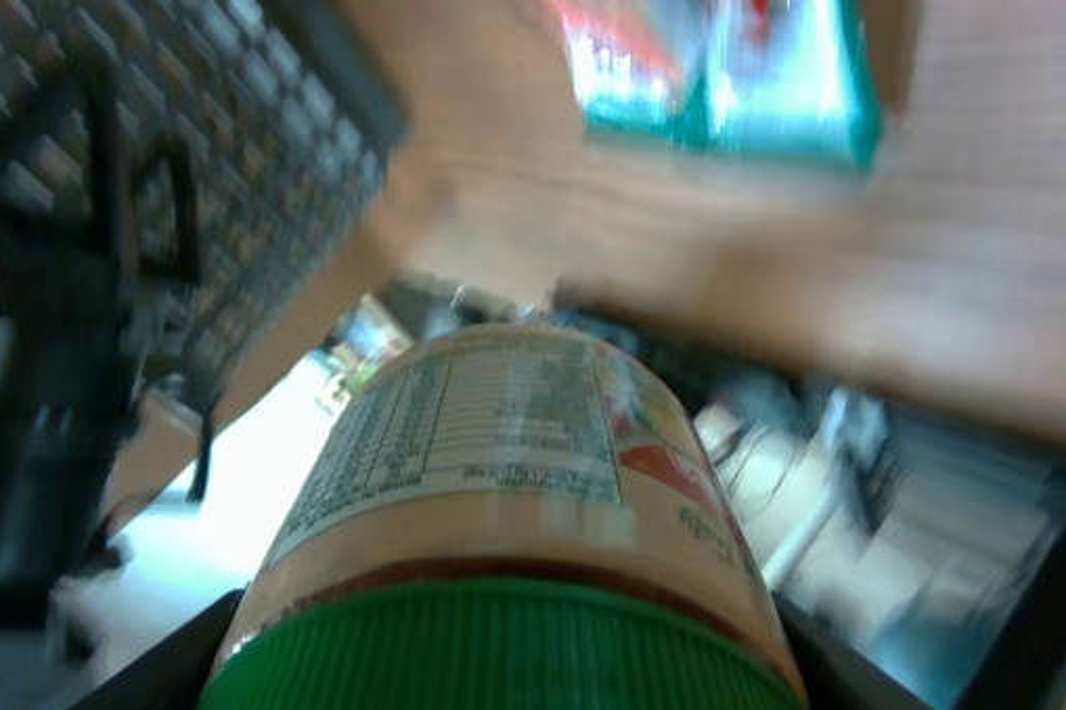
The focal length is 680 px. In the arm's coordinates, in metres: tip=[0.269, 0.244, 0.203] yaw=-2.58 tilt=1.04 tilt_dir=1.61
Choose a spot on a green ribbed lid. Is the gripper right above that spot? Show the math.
Green ribbed lid: at (499, 667)
Where the gripper would land: above the image
Offset right in the image: about -0.001 m
Offset up in the image: about 0.040 m, ignoring height (the point only appears below the landing spot because of the viewpoint)
Image right, in the arm's axes = (cos(yaw), sin(yaw)) = (cos(-2.58), sin(-2.58)) = (-0.846, -0.533)
Image up, in the arm's axes = (-sin(yaw), cos(yaw)) = (0.533, -0.846)
Move = offset right * image right + offset up * image up = -0.001 * (-0.846, -0.533) + 0.040 * (0.533, -0.846) = (0.022, -0.033) m
New position = tip + move = (0.269, 0.244) + (0.022, -0.033) = (0.291, 0.211) m
Distance to move = sqrt(0.022^2 + (-0.033)^2) = 0.040 m
Lined up (within 0.02 m)? 0.040 >= 0.02, so no
